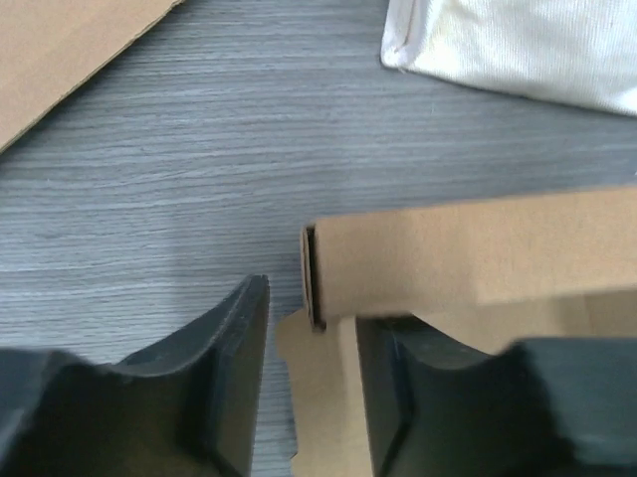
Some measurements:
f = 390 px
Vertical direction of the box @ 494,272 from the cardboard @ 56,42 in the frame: down
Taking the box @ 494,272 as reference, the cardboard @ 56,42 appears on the left side in the photo.
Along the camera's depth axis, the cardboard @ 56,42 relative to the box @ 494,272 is farther.
